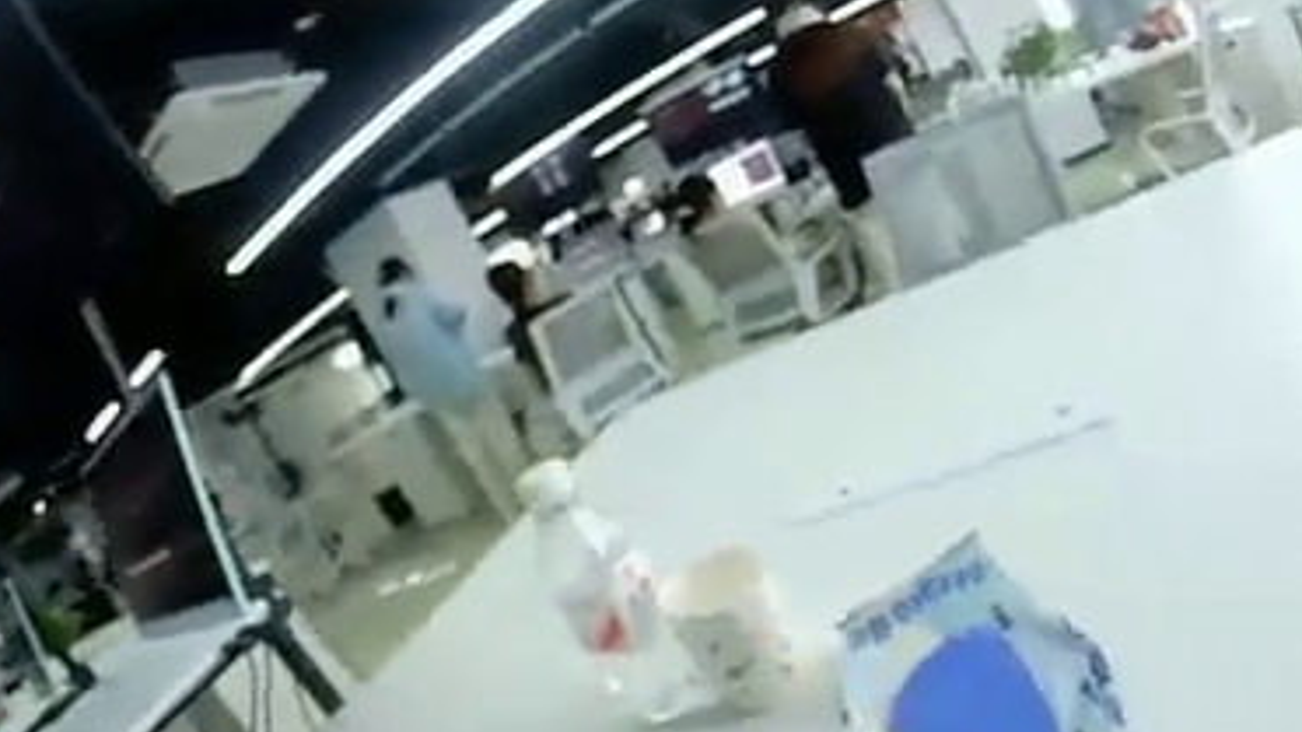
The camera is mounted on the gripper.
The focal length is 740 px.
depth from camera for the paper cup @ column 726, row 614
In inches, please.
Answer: 14.8 inches
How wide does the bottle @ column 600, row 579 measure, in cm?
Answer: 5.8 centimetres
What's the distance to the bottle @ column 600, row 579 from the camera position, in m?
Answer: 0.419 metres
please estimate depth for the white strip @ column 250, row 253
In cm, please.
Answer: 515.7 centimetres
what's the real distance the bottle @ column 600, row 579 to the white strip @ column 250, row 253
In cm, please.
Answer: 549.2 centimetres
